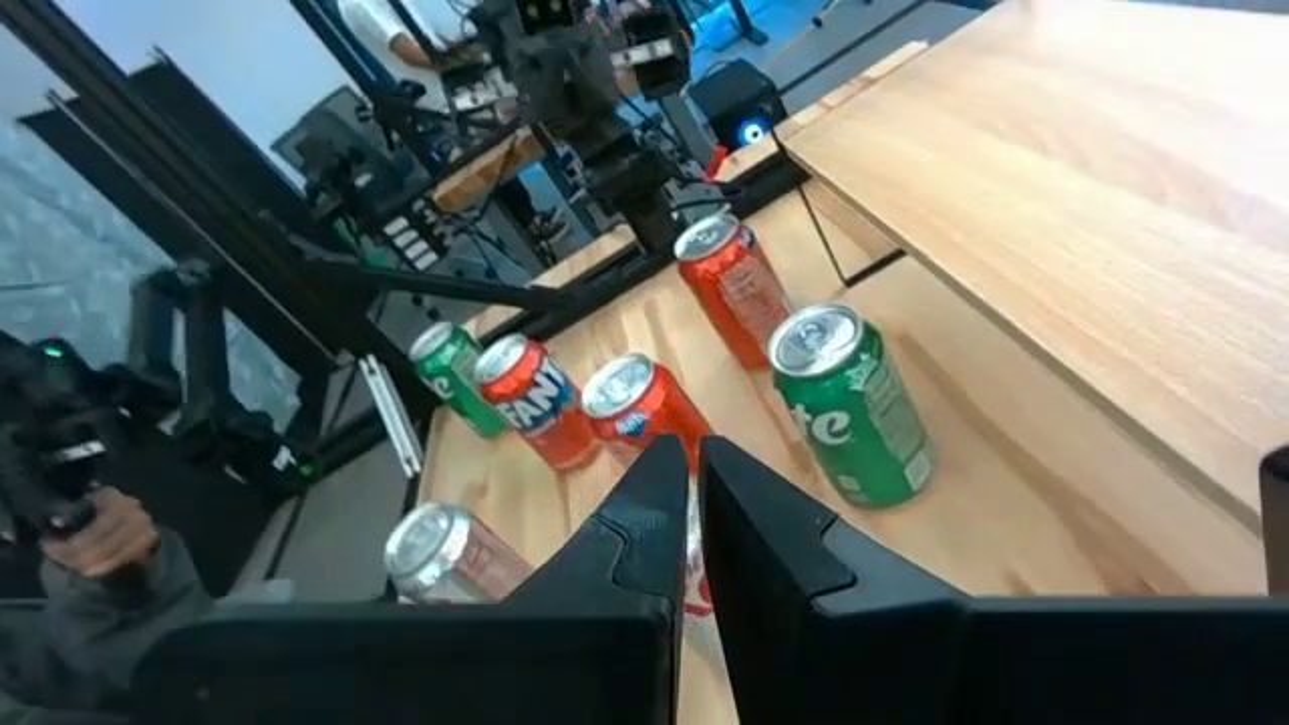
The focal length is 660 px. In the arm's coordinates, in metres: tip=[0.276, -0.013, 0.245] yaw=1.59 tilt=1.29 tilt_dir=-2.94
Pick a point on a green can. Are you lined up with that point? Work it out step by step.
Green can: at (838, 383)
Spot straight below the gripper: (898, 703)
Gap right in the picture ≈ 0.008 m (measured parallel to the ground, though from here the point appears left of the landing spot)
Gap up in the picture ≈ 0.148 m
Picture right, in the arm's axes = (cos(yaw), sin(yaw)) = (cos(1.59), sin(1.59)) = (-0.019, 1.000)
Picture up, in the arm's axes = (-sin(yaw), cos(yaw)) = (-1.000, -0.019)
Move = gap right * picture right + gap up * picture up = 0.008 * (-0.019, 1.000) + 0.148 * (-1.000, -0.019) = (-0.148, 0.005) m
Goal = tip + move = (0.276, -0.013) + (-0.148, 0.005) = (0.128, -0.008) m
Length of the move = sqrt((-0.148)^2 + 0.005^2) = 0.148 m
Lined up (within 0.02 m)? 0.148 >= 0.02, so no
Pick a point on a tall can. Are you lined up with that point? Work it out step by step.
Tall can: at (526, 385)
Spot straight below the gripper: (898, 703)
Gap right in the picture ≈ -0.194 m
Gap up in the picture ≈ 0.269 m
Picture right, in the arm's axes = (cos(yaw), sin(yaw)) = (cos(1.59), sin(1.59)) = (-0.019, 1.000)
Picture up, in the arm's axes = (-sin(yaw), cos(yaw)) = (-1.000, -0.019)
Move = gap right * picture right + gap up * picture up = -0.194 * (-0.019, 1.000) + 0.269 * (-1.000, -0.019) = (-0.265, -0.199) m
Goal = tip + move = (0.276, -0.013) + (-0.265, -0.199) = (0.011, -0.212) m
Length of the move = sqrt((-0.265)^2 + (-0.199)^2) = 0.331 m
Lined up (within 0.02 m)? 0.331 >= 0.02, so no
